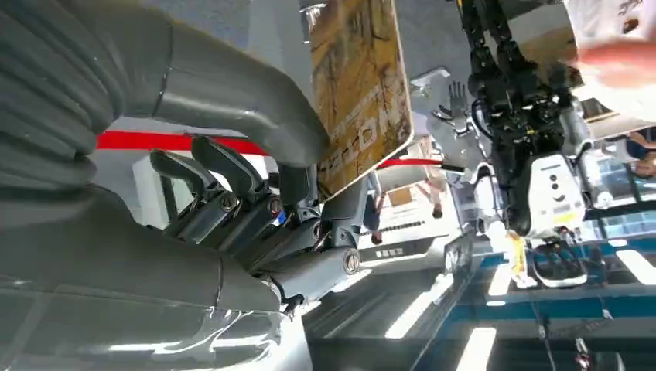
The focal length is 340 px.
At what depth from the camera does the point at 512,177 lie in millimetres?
1698

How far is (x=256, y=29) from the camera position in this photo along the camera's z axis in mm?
1296

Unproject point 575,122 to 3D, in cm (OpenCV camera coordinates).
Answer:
(128.0, -34.0, 172.1)

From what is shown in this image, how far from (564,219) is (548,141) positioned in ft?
1.323

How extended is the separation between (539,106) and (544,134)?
0.508 feet

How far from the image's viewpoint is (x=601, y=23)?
26.39 inches

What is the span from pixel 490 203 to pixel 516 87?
0.630 metres

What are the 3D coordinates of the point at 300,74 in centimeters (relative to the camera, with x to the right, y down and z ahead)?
(-10.8, -44.0, 129.7)

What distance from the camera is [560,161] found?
159.1 centimetres

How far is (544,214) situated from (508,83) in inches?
27.40

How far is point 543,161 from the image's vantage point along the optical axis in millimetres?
1596

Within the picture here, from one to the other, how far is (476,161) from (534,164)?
263 millimetres

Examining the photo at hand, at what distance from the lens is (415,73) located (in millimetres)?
3131

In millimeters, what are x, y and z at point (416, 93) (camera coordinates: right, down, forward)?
(946, -1012, 3592)

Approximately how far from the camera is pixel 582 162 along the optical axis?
170.9 centimetres

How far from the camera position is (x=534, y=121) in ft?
5.579

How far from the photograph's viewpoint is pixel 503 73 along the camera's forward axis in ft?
5.753
